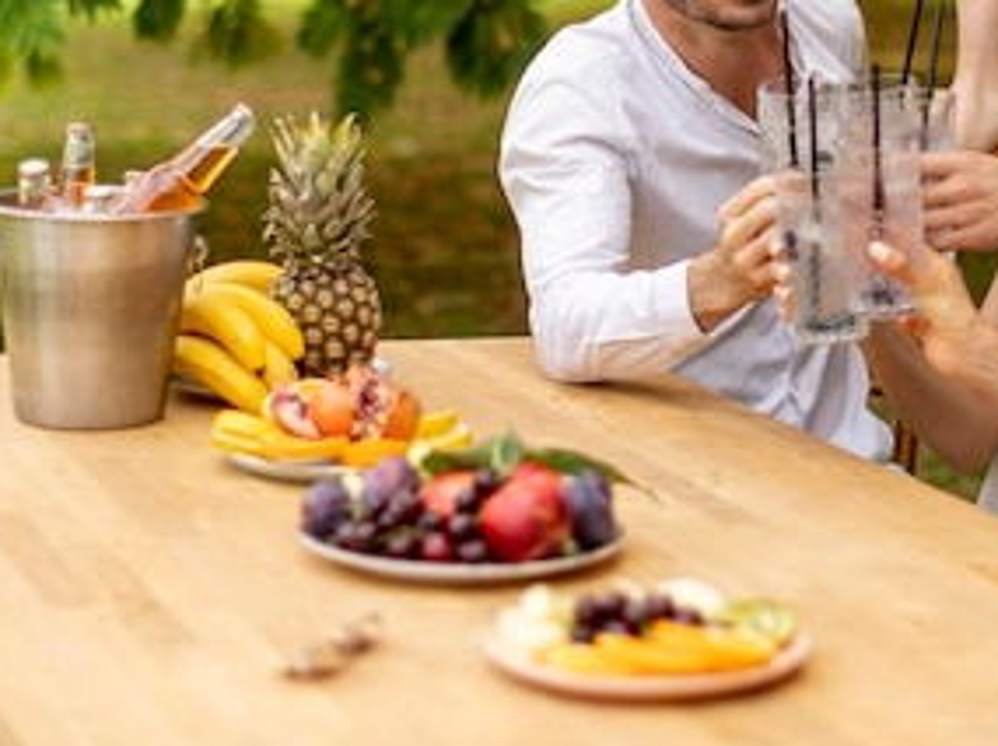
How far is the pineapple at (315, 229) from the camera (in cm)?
342.8
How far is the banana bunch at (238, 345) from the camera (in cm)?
332.2
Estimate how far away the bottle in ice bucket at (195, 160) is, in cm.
329.1
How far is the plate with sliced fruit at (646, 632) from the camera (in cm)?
225.6
